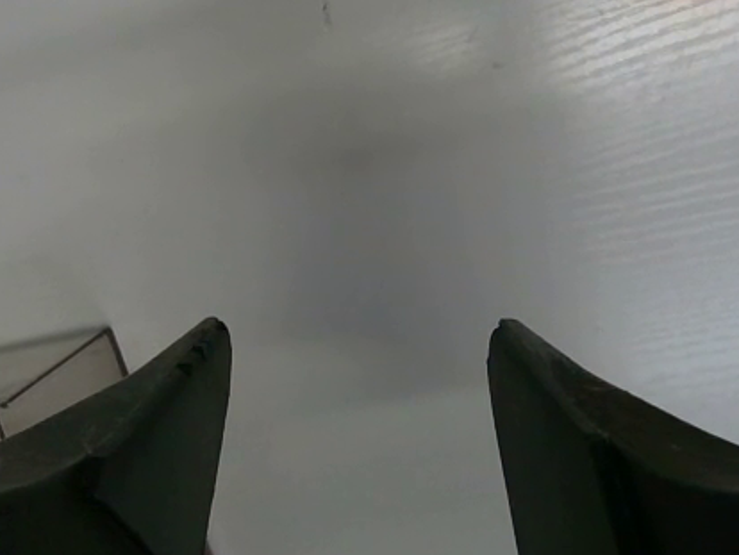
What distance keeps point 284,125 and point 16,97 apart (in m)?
0.10

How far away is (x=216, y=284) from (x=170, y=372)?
0.490ft

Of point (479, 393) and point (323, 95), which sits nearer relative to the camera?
point (323, 95)

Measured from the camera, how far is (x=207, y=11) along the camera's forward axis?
0.23 metres

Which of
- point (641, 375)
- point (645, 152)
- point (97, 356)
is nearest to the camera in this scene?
point (645, 152)

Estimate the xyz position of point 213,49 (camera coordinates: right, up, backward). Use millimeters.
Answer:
(-52, 76, -230)

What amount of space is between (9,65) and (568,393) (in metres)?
0.23

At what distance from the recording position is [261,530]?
0.29 metres

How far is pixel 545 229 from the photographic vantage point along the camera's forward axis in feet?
0.76

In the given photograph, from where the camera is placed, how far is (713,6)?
201 mm

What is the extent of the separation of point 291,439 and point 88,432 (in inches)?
7.57

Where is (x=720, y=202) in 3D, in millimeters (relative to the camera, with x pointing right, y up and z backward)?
(110, 24, -219)

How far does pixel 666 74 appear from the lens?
0.685 feet

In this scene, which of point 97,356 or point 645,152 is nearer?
point 645,152

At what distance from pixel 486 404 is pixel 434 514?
0.170ft

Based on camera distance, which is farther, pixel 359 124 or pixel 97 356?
pixel 97 356

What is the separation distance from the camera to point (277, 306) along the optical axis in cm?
25.7

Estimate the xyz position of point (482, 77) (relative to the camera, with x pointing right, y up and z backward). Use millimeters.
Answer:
(36, 63, -218)

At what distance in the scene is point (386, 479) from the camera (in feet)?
0.90

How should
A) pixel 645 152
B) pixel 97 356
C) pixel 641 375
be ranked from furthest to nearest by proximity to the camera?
pixel 97 356 > pixel 641 375 > pixel 645 152

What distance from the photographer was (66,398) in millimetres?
242

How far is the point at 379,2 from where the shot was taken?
216 millimetres

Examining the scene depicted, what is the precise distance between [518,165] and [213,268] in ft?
0.38
